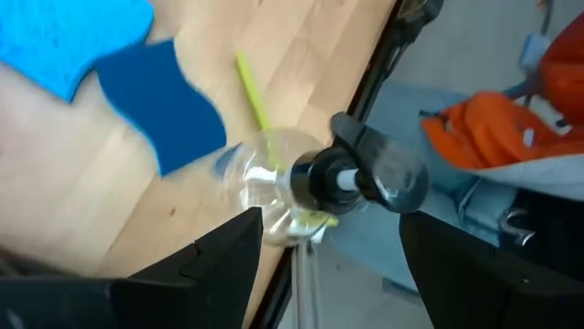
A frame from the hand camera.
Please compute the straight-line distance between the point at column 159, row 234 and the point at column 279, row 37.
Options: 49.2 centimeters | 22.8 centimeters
22.8 centimeters
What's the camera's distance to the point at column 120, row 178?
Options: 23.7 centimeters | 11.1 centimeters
23.7 centimeters
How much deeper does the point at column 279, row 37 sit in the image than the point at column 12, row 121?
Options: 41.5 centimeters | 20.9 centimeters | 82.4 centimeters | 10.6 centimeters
10.6 centimeters
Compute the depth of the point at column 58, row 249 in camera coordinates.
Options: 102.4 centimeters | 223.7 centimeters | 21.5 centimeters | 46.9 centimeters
21.5 centimeters
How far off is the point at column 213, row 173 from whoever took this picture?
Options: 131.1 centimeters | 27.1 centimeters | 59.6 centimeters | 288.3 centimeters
27.1 centimeters
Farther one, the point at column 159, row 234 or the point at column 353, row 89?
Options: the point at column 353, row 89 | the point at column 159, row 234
the point at column 353, row 89
